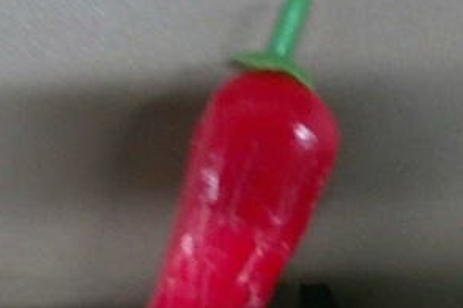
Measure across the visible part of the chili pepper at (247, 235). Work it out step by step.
Physical size ~ 2.5 cm
Endpoints: (178, 208), (292, 253)
Size in pixels = sqrt((292 - 178)**2 + (253 - 208)**2) = 123 px
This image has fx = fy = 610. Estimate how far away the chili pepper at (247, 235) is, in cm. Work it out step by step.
Depth = focal length * physical size / size in pixels = 610 * 2.5 / 123 = 12.4 cm
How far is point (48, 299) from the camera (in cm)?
14.7
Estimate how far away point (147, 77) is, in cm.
14.6
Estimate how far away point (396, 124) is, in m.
0.147
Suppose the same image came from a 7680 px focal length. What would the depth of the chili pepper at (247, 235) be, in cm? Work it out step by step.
Depth = focal length * physical size / size in pixels = 7680 * 2.5 / 123 = 156.1 cm
